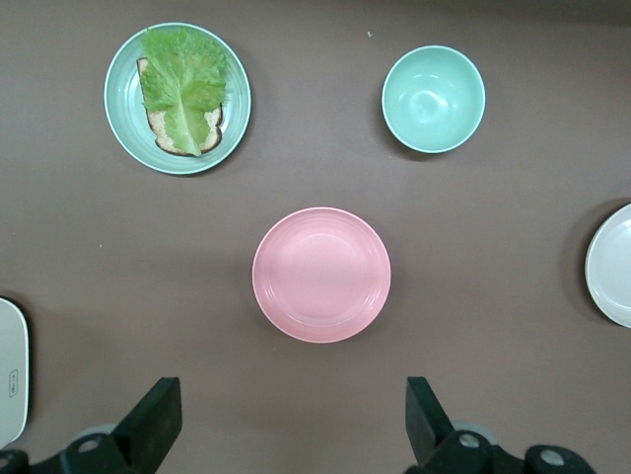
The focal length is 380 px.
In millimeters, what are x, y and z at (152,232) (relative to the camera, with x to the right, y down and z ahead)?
(-246, -13, 563)

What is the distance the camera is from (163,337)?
58.1 centimetres

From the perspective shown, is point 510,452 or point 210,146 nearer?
point 210,146

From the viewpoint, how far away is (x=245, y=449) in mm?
603

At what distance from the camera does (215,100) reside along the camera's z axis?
0.526 m

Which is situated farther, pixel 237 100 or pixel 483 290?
pixel 483 290

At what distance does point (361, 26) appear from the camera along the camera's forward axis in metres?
0.530

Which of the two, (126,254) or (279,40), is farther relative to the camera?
(126,254)

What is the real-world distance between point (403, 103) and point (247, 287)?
1.136ft

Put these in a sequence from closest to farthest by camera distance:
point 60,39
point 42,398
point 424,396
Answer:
1. point 424,396
2. point 60,39
3. point 42,398

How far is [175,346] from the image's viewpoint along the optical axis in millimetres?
583

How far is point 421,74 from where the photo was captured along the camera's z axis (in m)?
0.516

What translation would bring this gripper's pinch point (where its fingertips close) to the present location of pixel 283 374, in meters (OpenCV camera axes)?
(-0.044, 0.143, 0.425)

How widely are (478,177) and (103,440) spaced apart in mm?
556

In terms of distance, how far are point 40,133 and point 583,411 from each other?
3.019 ft

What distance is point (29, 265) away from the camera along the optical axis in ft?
1.863

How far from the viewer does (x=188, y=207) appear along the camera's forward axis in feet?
1.835

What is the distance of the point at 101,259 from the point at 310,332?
1.084ft

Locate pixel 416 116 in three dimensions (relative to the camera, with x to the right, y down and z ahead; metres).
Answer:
(0.137, -0.175, 0.532)

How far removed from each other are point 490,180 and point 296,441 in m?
0.499

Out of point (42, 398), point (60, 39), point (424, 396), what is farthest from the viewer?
point (42, 398)

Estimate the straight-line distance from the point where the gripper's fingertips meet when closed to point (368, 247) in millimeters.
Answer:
402

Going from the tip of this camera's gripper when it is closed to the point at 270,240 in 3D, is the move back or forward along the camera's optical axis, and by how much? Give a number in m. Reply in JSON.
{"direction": "forward", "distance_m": 0.384}

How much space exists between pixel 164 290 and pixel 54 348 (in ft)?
0.643

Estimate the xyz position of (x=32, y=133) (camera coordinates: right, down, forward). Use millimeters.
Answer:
(-413, -155, 546)

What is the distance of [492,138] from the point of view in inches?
21.58

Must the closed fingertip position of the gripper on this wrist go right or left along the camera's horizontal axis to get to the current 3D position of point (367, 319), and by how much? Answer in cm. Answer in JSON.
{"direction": "right", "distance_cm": 8.1}
